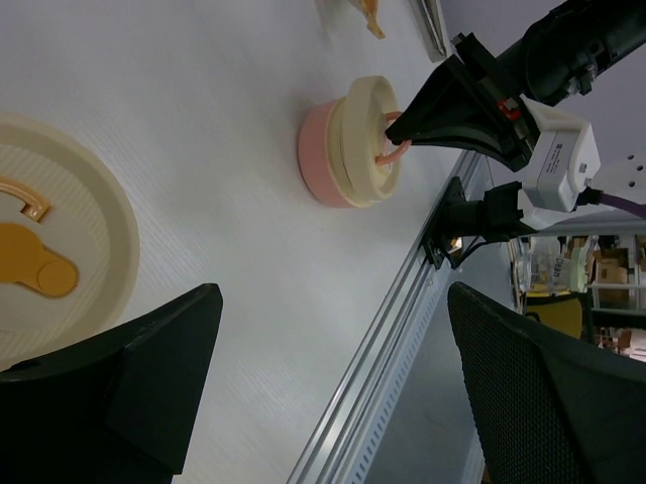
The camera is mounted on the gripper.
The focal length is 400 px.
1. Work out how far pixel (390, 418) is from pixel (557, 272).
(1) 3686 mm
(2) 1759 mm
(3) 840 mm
(3) 840 mm
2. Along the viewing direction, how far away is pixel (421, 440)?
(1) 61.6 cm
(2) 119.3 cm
(1) 61.6 cm
